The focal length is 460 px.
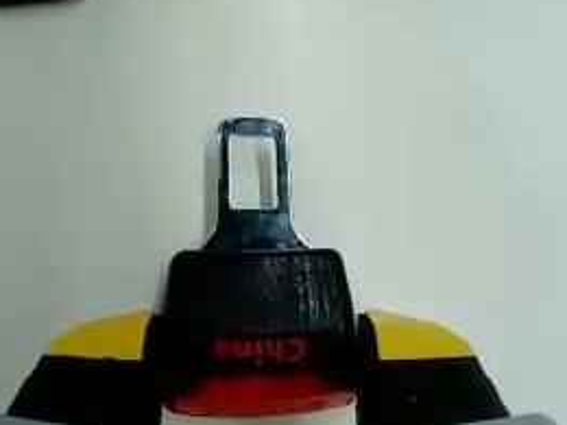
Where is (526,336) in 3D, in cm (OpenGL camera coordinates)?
(9.2, -5.1, -15.4)

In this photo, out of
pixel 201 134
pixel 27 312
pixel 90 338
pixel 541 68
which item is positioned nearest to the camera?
pixel 90 338

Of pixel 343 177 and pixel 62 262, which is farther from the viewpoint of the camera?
pixel 343 177

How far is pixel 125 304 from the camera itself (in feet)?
0.45

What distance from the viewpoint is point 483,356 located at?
0.491 ft

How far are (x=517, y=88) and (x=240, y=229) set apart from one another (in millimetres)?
141

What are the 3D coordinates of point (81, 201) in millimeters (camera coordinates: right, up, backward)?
(-66, 2, -141)

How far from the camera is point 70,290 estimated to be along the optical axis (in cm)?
13.3

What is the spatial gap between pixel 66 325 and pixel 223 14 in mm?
131

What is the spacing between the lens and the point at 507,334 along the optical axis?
6.03 inches

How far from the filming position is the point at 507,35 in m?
0.20

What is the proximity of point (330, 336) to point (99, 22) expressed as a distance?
0.14m

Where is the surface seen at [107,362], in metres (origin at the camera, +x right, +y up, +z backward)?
(-0.035, -0.032, -0.087)

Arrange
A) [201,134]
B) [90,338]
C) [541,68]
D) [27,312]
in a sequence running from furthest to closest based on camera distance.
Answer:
[541,68], [201,134], [27,312], [90,338]

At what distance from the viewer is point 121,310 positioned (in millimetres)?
134

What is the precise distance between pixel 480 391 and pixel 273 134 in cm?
10.6

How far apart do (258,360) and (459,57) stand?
0.494 feet

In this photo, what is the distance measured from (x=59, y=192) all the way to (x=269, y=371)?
8.8 cm

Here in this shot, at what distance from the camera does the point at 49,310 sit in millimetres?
130

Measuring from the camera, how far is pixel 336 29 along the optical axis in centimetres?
17.7

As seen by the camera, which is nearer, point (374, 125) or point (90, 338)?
point (90, 338)

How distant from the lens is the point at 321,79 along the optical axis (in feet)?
0.56

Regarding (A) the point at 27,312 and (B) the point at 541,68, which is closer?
(A) the point at 27,312
